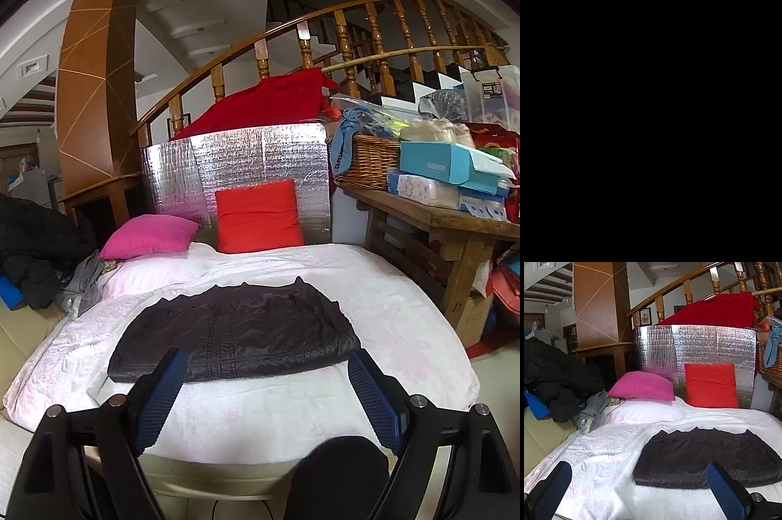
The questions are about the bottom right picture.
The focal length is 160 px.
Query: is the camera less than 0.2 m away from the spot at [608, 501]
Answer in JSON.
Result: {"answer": false}
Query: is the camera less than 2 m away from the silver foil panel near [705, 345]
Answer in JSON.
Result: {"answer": true}
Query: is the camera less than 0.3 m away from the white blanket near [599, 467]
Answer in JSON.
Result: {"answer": false}
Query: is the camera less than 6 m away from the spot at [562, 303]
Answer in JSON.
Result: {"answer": true}
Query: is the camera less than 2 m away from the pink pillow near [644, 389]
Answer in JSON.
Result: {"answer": true}
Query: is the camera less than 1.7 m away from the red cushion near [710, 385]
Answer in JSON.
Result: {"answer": true}
